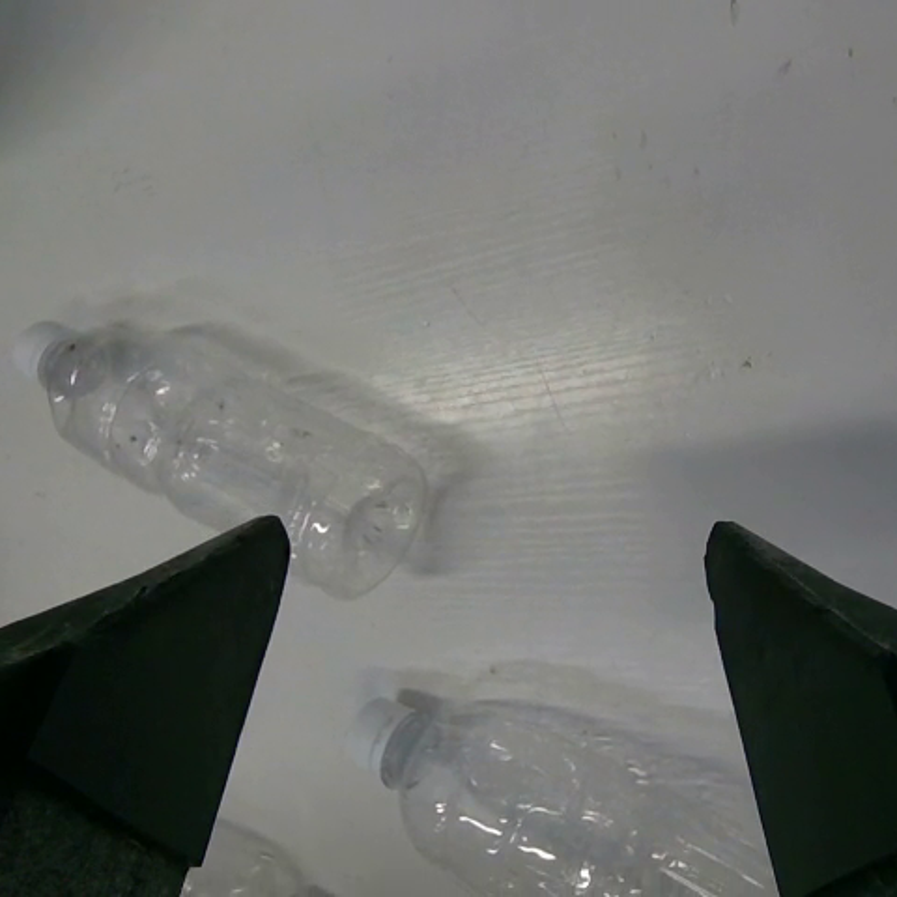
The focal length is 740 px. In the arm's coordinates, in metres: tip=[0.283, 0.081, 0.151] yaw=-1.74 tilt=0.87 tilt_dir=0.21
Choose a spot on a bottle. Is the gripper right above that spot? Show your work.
Bottle: pixel (165, 410)
Where the gripper would land: (654, 467)
Error right in the picture ≈ -0.235 m
Error up in the picture ≈ 0.019 m
Picture right, in the arm's axes = (cos(yaw), sin(yaw)) = (cos(-1.74), sin(-1.74)) = (-0.168, -0.986)
Picture up, in the arm's axes = (-sin(yaw), cos(yaw)) = (0.986, -0.168)
Move = error right × picture right + error up × picture up = -0.235 × (-0.168, -0.986) + 0.019 × (0.986, -0.168) = (0.058, 0.229) m
New position = tip + move = (0.283, 0.081) + (0.058, 0.229) = (0.341, 0.310) m
Distance to move = √(0.058² + 0.229²) = 0.236 m
Lined up (within 0.02 m)? 0.236 ≥ 0.02, so no
